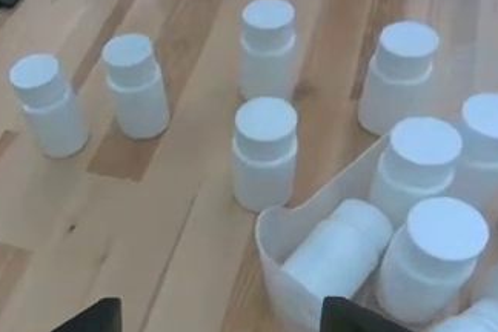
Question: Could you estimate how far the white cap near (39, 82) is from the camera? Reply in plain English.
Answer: Depth: 335 mm.

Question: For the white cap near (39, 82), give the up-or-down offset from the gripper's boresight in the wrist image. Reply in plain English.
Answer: Approximately 31 mm up.

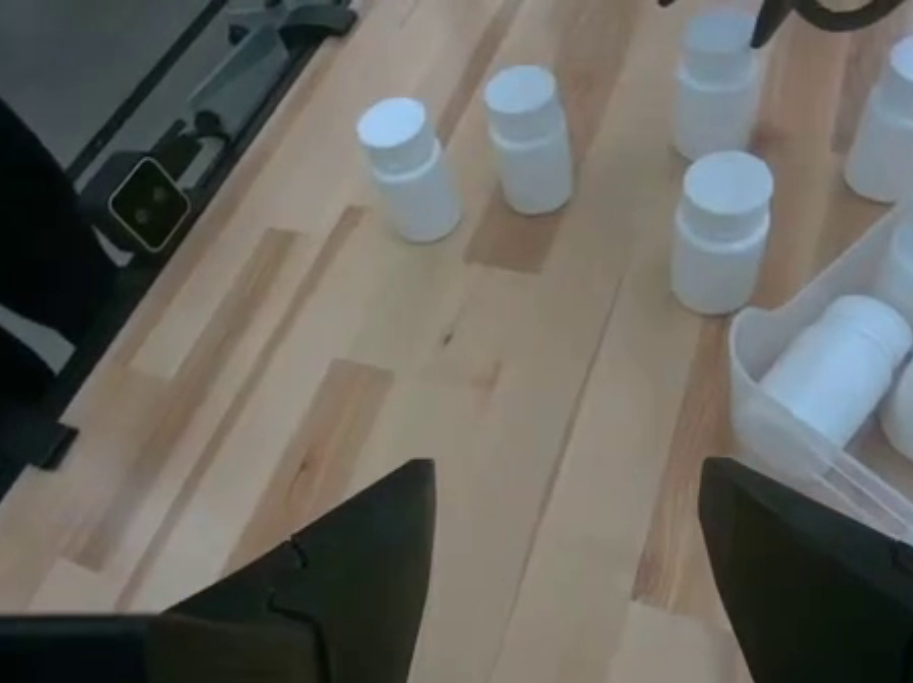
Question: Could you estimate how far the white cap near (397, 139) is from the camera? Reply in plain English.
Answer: Depth: 320 mm.

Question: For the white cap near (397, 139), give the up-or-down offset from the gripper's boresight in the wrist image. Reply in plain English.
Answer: Approximately 48 mm up.

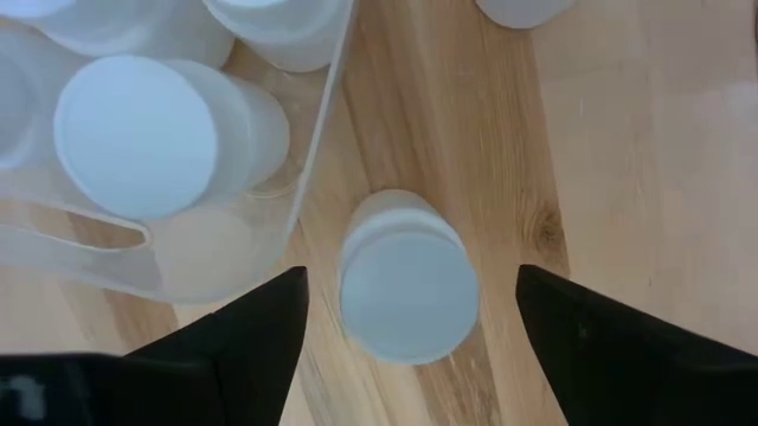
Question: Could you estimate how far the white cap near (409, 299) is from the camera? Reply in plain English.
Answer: Depth: 96 mm.

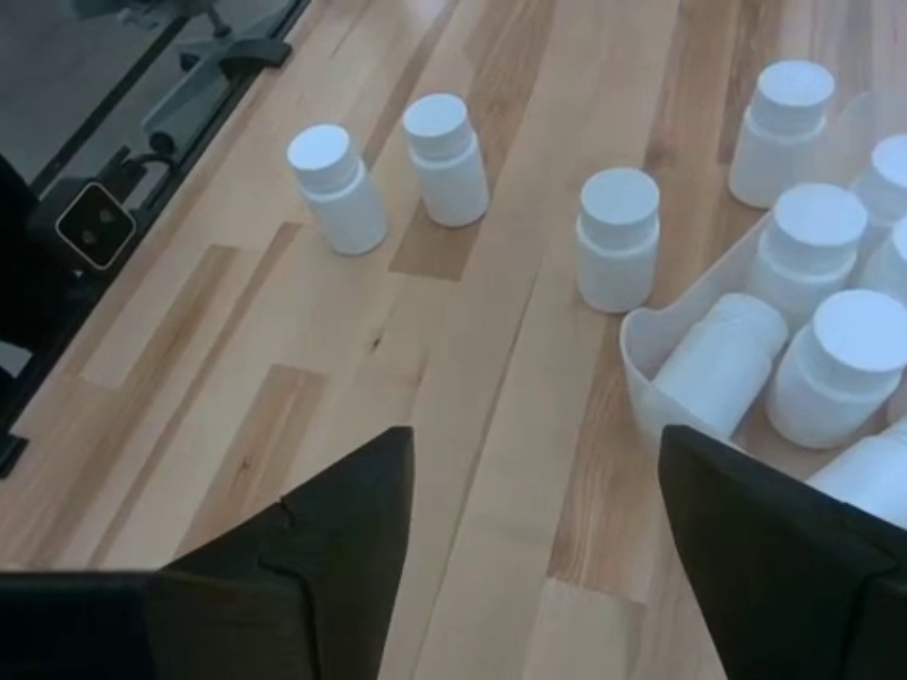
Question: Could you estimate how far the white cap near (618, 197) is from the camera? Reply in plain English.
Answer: Depth: 282 mm.

